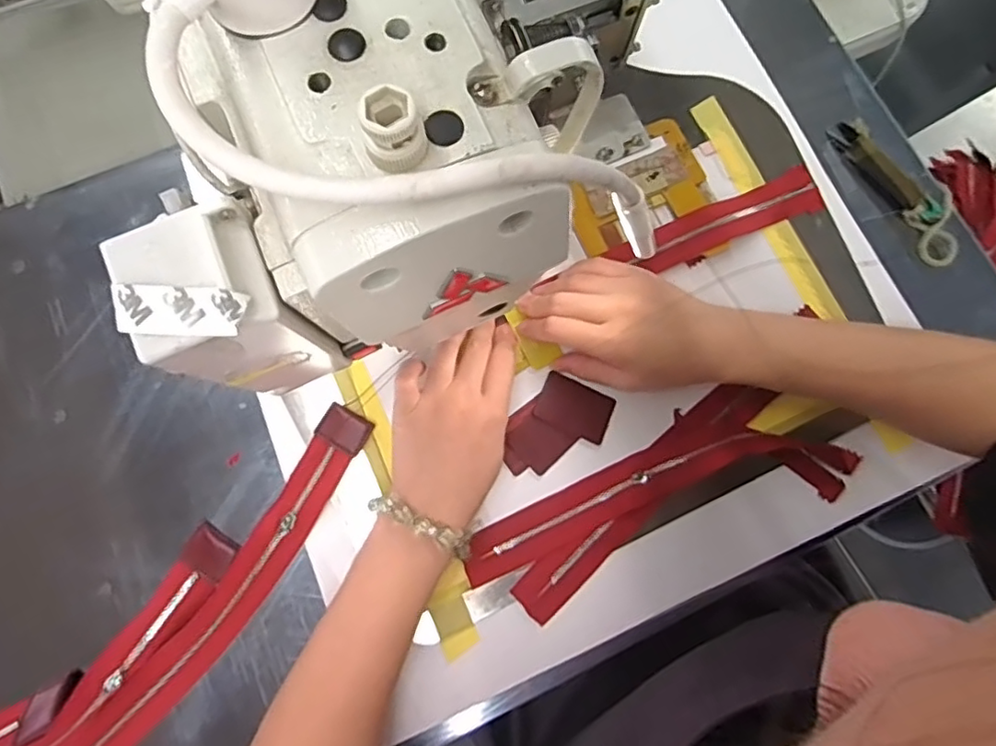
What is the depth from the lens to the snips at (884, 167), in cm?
48.6
